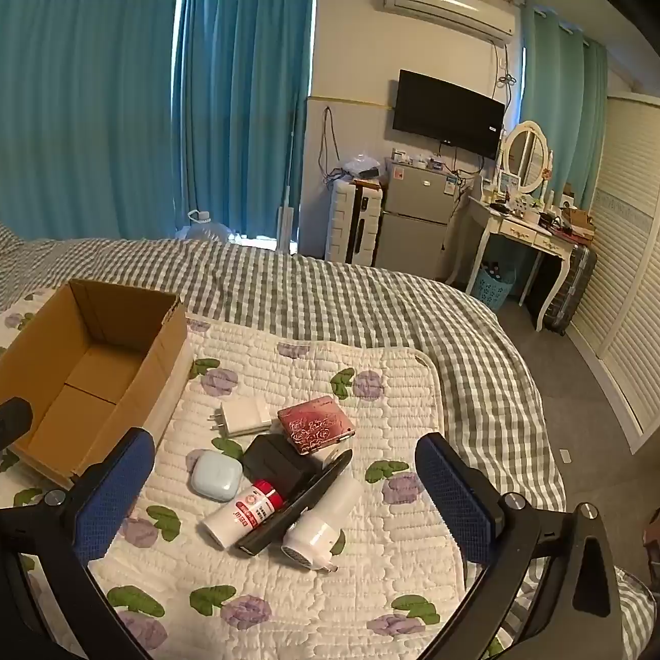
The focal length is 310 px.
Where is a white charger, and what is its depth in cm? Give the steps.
Position in the image: (242, 416)
Endpoints: (238, 397), (244, 434)
Apparent span = sqrt((244 - 238)^2 + (434 - 397)^2) = 37 px
Physical span: about 4.4 cm
Depth = focal length * physical span / apparent span = 310 * 4.4 / 37 = 36.9 cm
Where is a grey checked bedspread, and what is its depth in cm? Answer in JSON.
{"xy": [285, 296], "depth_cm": 50.7}
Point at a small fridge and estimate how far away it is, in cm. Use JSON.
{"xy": [420, 200], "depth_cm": 151.9}
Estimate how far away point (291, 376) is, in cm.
40.8
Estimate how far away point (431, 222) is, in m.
1.590
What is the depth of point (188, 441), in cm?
32.3
